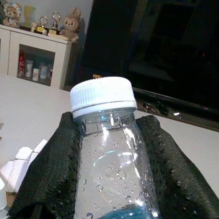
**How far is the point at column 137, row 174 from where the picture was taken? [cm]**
It's roughly 7.7cm from the lens.

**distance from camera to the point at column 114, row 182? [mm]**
It's roughly 77mm from the lens.

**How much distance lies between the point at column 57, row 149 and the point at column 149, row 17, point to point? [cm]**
Around 109.1cm.

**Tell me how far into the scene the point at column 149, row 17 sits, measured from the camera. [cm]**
About 100.4cm.

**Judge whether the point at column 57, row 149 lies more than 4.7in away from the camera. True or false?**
False

